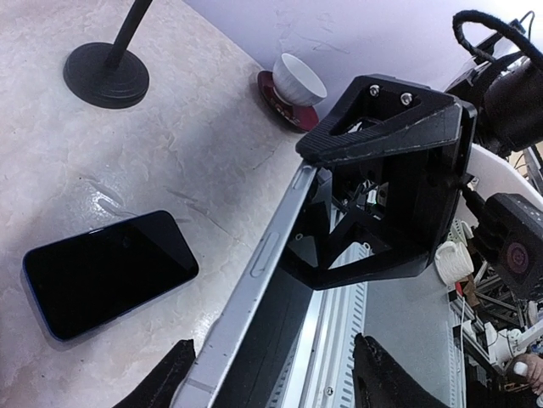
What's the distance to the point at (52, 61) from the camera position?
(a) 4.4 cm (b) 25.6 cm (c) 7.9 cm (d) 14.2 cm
(b) 25.6 cm

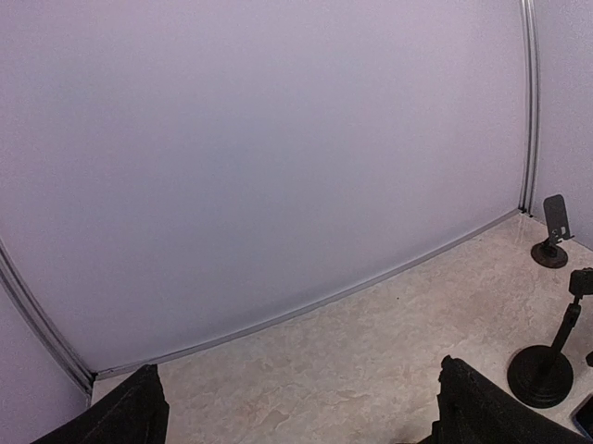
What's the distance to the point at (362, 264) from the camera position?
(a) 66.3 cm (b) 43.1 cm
(a) 66.3 cm

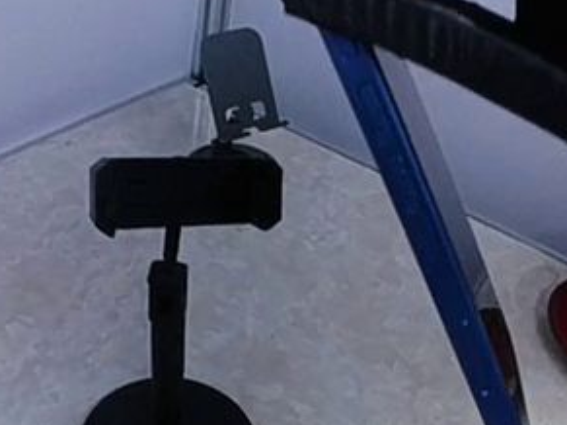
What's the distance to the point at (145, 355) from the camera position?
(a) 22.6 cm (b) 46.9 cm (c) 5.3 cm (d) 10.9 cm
(b) 46.9 cm

